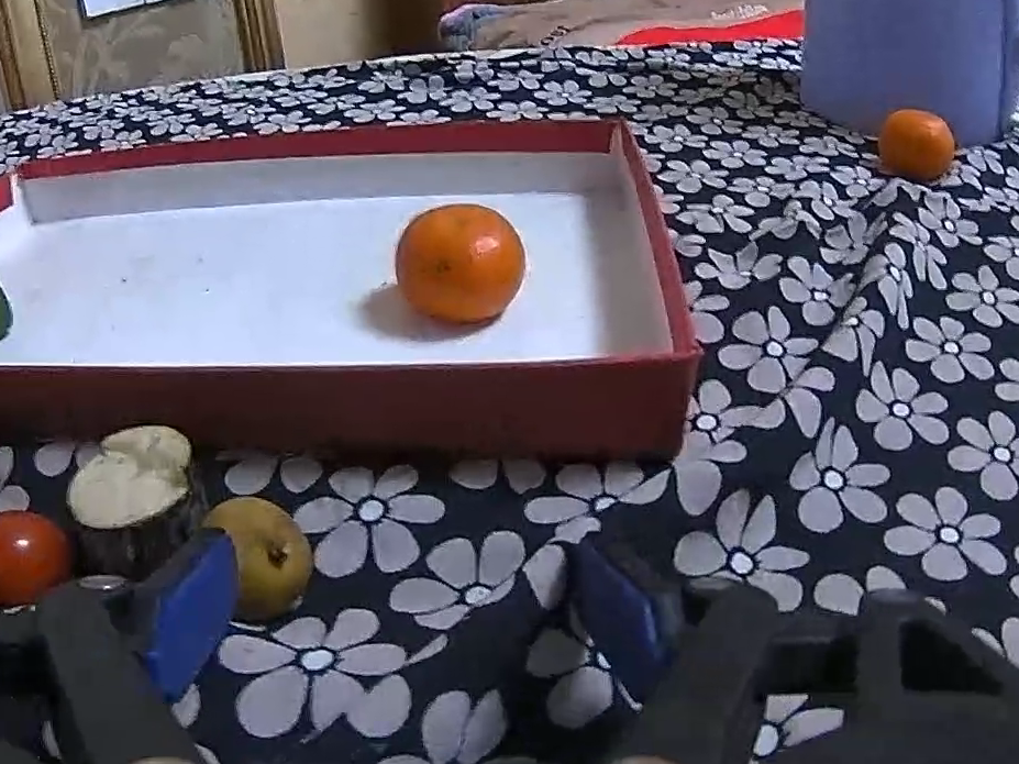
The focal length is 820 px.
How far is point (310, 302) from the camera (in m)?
0.305
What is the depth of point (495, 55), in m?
0.594
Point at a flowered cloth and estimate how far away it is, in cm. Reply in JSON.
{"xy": [976, 441], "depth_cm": 19.9}
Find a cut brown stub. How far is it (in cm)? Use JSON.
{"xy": [129, 495], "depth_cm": 18.7}
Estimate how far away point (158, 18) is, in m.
1.048
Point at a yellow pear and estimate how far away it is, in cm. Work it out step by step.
Location: (263, 545)
Edge pixels: (243, 497), (285, 612)
Apparent size = sqrt((285 - 243)^2 + (612 - 497)^2) = 122 px
Real size: about 2.9 cm
Depth = focal length * real size / apparent size = 820 * 2.9 / 122 = 19.5 cm
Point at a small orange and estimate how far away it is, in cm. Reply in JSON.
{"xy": [917, 143], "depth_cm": 35.1}
